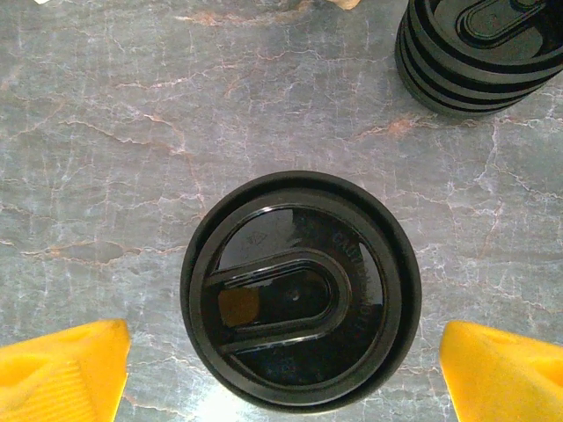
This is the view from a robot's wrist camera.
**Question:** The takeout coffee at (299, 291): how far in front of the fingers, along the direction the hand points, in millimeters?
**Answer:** 25 millimeters

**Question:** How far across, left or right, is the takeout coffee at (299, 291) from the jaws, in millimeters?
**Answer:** right 5 millimeters

